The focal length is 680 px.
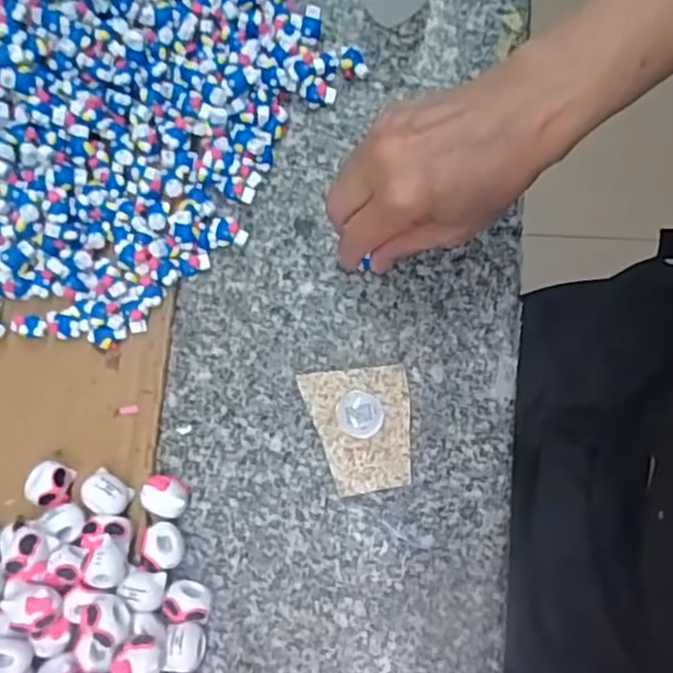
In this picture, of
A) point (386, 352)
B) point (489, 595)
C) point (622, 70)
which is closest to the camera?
point (622, 70)

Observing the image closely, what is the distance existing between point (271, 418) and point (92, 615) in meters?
0.142

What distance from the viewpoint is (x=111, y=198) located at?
0.427m

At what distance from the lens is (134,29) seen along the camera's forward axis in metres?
0.443

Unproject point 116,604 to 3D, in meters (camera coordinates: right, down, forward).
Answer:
(-0.114, 0.140, 0.342)

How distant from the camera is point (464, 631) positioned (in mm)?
355

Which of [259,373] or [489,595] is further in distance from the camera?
[259,373]

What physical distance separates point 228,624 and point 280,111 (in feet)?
1.013

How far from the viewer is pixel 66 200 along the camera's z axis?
0.417 metres

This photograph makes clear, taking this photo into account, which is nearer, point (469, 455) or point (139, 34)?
point (469, 455)

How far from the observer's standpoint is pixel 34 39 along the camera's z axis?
1.377ft

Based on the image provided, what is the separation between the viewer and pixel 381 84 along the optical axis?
0.452 meters

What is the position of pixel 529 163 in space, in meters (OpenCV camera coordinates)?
(0.092, -0.081, 0.331)

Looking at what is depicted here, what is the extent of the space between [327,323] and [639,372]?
0.221 metres

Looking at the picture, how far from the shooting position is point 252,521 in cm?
38.1

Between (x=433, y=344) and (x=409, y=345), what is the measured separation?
0.047 feet

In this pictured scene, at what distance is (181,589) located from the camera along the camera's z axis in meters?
0.355

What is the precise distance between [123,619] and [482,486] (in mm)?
206

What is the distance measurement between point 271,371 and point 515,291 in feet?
0.503

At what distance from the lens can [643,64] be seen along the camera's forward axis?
1.055ft

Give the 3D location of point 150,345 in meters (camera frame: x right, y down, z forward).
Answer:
(-0.110, 0.007, 0.409)

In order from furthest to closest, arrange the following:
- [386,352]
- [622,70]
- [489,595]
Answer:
[386,352]
[489,595]
[622,70]

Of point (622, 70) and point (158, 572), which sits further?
point (158, 572)
